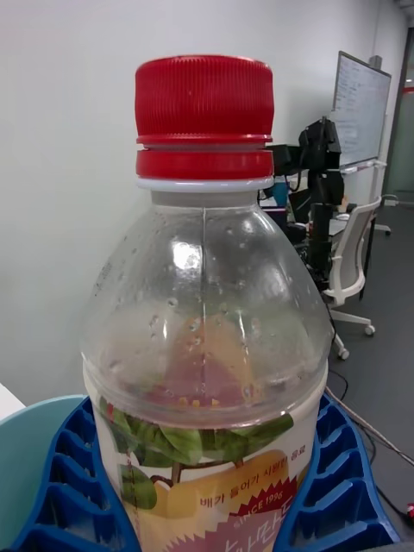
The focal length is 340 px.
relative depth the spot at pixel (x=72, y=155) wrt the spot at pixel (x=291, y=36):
-3.7 ft
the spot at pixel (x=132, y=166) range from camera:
5.4 ft
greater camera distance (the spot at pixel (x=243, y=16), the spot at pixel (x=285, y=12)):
the spot at pixel (x=285, y=12)
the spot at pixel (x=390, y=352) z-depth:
6.8 ft
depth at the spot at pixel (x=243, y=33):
6.8 ft
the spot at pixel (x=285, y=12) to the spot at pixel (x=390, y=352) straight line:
8.1 ft
